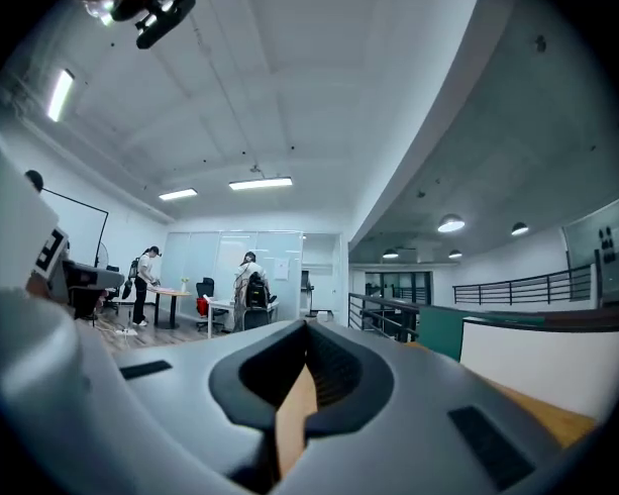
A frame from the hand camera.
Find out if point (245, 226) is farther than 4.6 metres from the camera Nope
